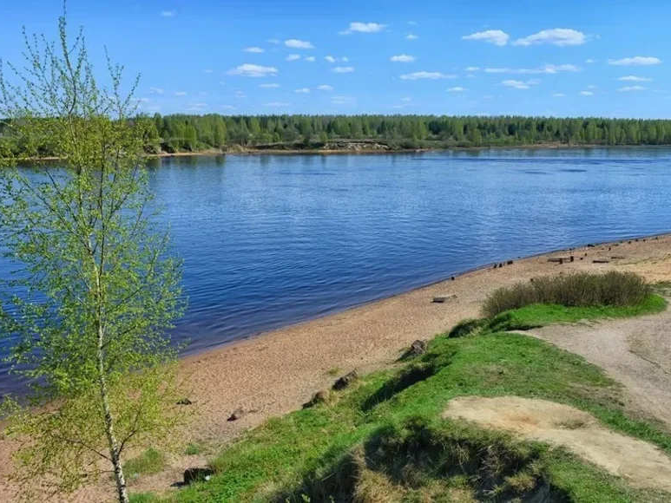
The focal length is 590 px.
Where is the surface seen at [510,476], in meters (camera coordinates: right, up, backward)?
(2.64, -3.39, -8.92)

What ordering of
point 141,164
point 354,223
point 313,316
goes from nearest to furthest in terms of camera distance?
point 141,164 → point 313,316 → point 354,223

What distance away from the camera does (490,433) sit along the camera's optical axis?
989cm

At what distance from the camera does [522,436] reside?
9.68 metres

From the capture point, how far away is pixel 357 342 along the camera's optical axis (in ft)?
78.8

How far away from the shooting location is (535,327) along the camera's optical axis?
58.4 feet

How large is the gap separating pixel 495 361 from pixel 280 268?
24661mm

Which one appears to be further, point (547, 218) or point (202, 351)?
point (547, 218)

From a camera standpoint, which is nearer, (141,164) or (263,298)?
(141,164)

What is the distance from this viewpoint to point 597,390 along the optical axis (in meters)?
12.6

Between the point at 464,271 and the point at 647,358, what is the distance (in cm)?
2387

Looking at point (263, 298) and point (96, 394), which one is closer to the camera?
point (96, 394)

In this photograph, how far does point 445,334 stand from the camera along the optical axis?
21.1 meters

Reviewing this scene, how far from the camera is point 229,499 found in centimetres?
1159

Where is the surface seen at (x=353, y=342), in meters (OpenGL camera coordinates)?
(0.74, -3.70, -24.16)

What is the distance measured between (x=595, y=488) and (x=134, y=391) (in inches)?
326

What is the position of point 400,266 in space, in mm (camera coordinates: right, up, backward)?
(4386, -1026, -39934)

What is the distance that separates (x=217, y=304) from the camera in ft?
99.8

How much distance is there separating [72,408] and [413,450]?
6.09 meters

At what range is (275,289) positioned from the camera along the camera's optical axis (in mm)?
33690

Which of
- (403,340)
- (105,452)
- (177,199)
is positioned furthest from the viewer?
(177,199)

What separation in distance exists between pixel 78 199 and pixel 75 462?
16.0ft

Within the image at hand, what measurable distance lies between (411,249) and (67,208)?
1425 inches
